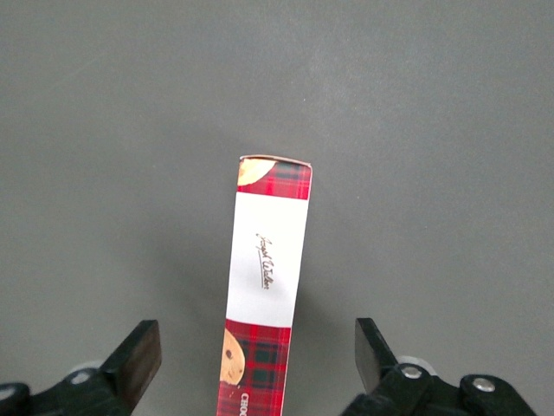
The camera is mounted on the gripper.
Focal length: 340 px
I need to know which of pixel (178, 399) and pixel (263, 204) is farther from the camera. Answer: Pixel (178, 399).
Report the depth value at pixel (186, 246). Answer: 27.5 centimetres.
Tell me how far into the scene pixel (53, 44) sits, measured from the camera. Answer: 26.1 centimetres.
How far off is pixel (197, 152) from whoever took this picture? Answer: 26.5 centimetres.
